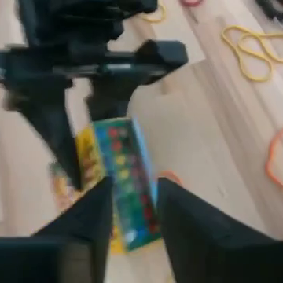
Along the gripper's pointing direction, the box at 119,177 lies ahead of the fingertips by 0.026 meters.
